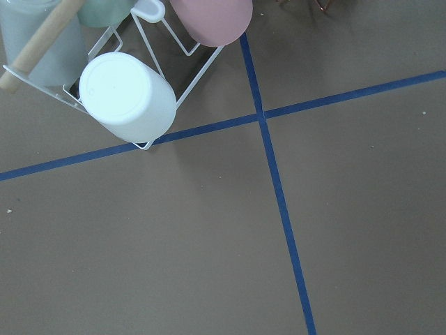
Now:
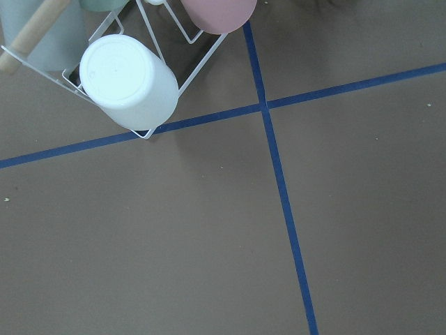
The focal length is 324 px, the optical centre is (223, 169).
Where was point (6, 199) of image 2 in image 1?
[9, 210]
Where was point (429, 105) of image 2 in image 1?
[424, 112]
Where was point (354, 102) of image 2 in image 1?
[350, 111]
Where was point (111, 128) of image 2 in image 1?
[111, 140]
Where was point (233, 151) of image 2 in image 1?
[231, 160]
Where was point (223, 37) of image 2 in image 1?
[219, 49]
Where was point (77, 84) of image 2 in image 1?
[76, 97]
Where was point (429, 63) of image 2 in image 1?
[423, 72]
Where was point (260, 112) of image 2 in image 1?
[257, 122]
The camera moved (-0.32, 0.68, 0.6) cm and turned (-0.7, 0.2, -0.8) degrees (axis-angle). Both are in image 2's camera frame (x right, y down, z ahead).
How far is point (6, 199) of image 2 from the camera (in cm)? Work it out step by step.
In image 1: (9, 210)
Lens distortion: small
Without the rotation = (9, 210) rotated by (0.7, -0.2, 0.8) degrees = (7, 203)
Shift in y = 203 - 199 = 4 px, too small to triangulate
Depth by eye ≈ 41.6 cm
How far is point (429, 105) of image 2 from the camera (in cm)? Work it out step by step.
In image 1: (424, 112)
Lens distortion: small
Without the rotation = (424, 112) rotated by (0.7, -0.2, 0.8) degrees = (424, 111)
Shift in y = 111 - 105 = 6 px, too small to triangulate
Depth by eye ≈ 39.8 cm
